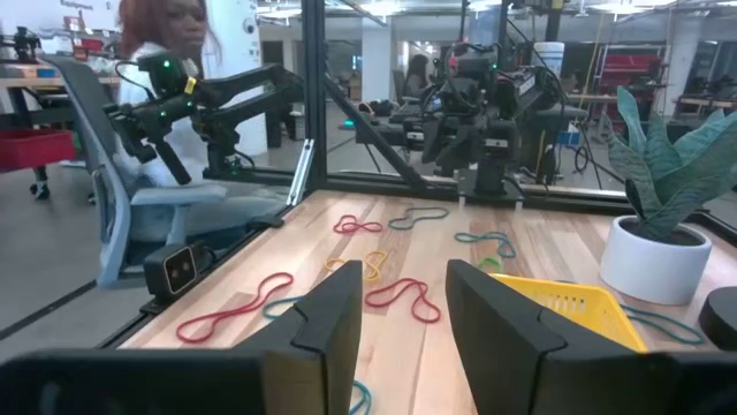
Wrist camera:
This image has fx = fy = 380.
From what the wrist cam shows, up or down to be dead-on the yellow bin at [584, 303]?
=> Down
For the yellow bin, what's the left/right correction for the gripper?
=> 18.7 centimetres right
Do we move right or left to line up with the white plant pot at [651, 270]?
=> Right
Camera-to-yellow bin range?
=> 34.5 centimetres
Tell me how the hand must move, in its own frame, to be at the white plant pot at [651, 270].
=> 30.7 centimetres right / 15.6 centimetres down / 27.6 centimetres forward
